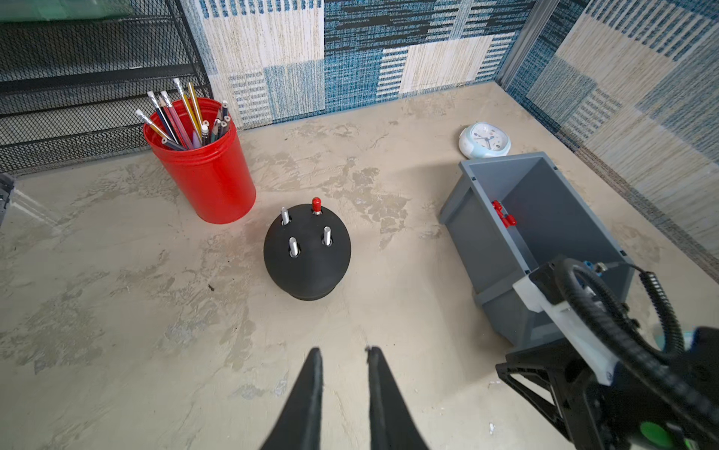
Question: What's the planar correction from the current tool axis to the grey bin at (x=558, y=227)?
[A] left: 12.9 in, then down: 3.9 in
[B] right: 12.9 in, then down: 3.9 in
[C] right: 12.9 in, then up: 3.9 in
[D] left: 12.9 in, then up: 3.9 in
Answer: B

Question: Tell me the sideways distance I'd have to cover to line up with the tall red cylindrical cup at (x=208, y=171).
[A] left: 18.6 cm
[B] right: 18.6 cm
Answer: A

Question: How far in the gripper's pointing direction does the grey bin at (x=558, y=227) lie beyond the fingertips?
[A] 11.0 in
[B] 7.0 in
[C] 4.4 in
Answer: A

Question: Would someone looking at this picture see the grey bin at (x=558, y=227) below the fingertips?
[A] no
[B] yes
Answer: A

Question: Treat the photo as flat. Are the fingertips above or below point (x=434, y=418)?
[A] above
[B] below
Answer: A

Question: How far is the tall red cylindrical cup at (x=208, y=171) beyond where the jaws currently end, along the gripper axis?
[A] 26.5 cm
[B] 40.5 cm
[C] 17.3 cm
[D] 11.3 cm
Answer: A

